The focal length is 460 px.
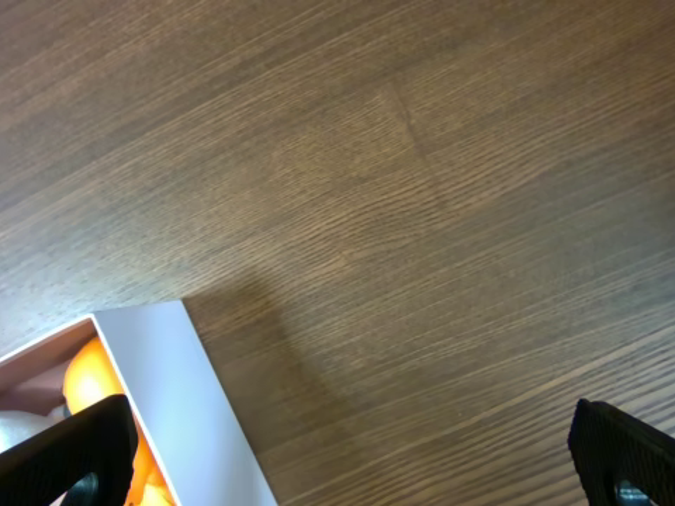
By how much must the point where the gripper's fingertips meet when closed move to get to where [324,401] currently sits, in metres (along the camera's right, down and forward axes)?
(-0.014, 0.064, 0.210)

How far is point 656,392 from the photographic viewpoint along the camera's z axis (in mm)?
272

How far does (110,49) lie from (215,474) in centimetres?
30.0

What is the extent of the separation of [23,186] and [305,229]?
0.215m

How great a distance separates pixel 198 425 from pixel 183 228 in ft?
0.437

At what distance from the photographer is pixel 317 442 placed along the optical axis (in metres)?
0.304

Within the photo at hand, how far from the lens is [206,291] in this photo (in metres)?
0.320

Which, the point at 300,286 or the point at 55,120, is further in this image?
the point at 55,120

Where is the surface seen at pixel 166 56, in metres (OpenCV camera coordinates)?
(-0.122, -0.141, 0.333)

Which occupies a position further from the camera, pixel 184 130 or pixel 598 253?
pixel 184 130

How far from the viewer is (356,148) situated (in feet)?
1.012

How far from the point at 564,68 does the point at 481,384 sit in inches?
8.43

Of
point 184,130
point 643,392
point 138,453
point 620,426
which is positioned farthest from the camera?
point 184,130

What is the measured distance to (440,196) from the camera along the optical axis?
0.298 metres

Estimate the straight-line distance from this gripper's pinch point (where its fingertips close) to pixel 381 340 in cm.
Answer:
20.8

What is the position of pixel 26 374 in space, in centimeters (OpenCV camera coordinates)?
(-20.2, 7.9, 30.7)

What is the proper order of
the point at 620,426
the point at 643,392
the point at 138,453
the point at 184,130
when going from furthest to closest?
the point at 184,130, the point at 643,392, the point at 138,453, the point at 620,426

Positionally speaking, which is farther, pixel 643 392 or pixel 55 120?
pixel 55 120

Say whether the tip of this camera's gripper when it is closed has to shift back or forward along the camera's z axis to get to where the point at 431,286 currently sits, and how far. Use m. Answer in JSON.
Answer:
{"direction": "forward", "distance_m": 0.202}

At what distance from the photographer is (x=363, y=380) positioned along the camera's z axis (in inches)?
11.86

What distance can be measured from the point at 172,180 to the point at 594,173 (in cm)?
28.5

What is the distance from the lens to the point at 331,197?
1.016 ft

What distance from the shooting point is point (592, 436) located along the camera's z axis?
3.34 inches

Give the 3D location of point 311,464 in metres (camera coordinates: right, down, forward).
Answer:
(-0.017, 0.141, 0.304)

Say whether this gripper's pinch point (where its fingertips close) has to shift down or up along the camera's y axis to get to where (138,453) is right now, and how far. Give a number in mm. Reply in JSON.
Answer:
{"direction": "down", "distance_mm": 72}

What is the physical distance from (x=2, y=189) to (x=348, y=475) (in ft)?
1.061

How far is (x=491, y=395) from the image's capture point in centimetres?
28.8
